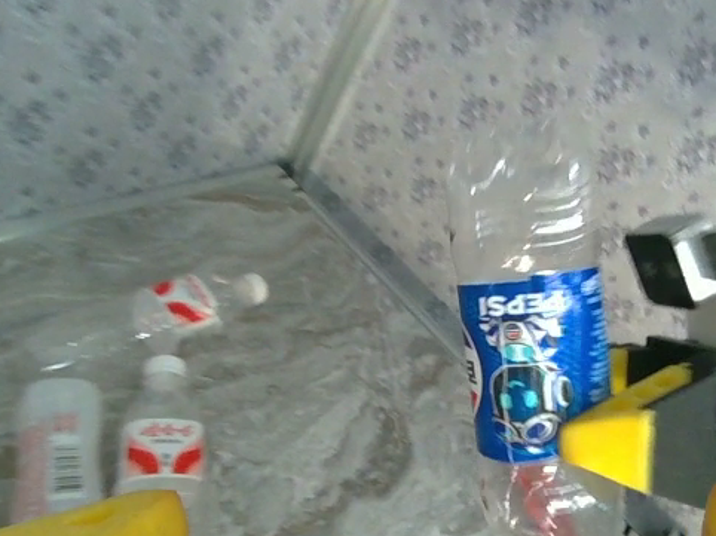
A vertical line sweeps across the photo from right to left. Which does it reach last, the white-label bottle @ (57, 456) or the blue-label bottle @ (531, 374)?

the white-label bottle

Which would a lidar pulse from the camera bounce back from later: the white-label bottle @ (57, 456) or the blue-label bottle @ (531, 374)?

the white-label bottle

To put the blue-label bottle @ (531, 374) dead centre, is aiming the camera a bit more to the left the correct fix?

no

For an observer way out past the white-label bottle @ (57, 456) and the blue-label bottle @ (531, 374), facing the camera, which would be the foreground object, the white-label bottle @ (57, 456) or the blue-label bottle @ (531, 374)?

the white-label bottle

